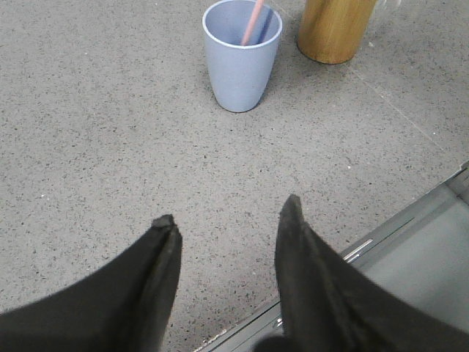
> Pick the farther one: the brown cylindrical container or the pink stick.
brown cylindrical container
